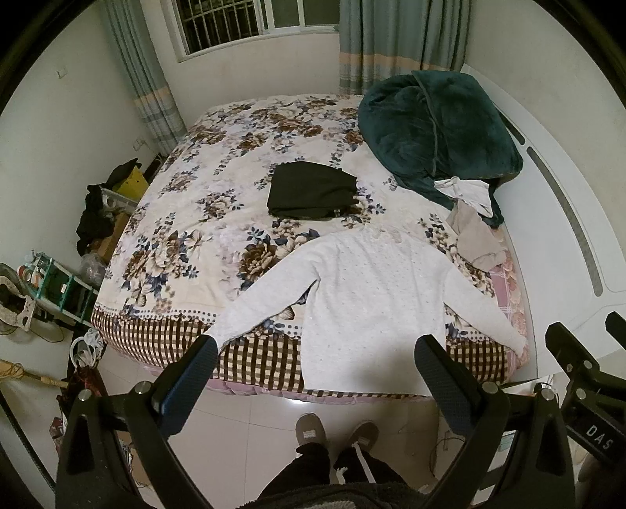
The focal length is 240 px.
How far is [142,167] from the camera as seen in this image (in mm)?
1685

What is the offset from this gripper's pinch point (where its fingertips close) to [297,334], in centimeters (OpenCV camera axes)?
(-5.2, 16.3, 51.2)

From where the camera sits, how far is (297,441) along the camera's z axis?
33.27 inches

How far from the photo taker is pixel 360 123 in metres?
1.02

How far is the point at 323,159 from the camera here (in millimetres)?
1004

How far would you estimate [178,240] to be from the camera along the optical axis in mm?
825

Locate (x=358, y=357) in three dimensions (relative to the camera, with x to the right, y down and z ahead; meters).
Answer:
(0.116, 0.251, 0.598)

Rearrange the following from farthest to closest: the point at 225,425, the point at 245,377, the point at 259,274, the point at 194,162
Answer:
the point at 194,162
the point at 225,425
the point at 259,274
the point at 245,377

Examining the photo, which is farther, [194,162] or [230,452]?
[194,162]

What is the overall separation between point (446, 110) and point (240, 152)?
1.02 meters

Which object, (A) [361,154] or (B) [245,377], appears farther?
(A) [361,154]

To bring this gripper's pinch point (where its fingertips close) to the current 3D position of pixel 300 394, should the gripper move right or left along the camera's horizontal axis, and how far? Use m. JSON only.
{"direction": "left", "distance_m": 0.041}

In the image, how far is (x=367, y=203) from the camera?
880mm

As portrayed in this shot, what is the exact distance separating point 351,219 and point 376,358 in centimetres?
49.1

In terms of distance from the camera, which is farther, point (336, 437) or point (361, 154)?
point (361, 154)

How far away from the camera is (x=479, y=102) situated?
71.8cm

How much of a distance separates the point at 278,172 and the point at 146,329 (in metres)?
0.74

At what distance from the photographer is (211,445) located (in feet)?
2.73

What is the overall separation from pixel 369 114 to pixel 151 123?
1.95m

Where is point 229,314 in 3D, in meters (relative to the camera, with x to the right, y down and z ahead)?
(-0.259, 0.154, 0.669)

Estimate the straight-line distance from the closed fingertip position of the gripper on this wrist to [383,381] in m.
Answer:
0.55

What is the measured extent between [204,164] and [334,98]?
0.95m

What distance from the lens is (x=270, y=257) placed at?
77.5 centimetres

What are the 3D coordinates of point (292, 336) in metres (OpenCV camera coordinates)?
(-0.065, 0.203, 0.639)

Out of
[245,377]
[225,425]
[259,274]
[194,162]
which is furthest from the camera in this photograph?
[194,162]

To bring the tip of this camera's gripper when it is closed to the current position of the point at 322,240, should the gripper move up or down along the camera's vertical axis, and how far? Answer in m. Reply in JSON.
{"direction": "up", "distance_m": 0.112}

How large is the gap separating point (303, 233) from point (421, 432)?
1013mm
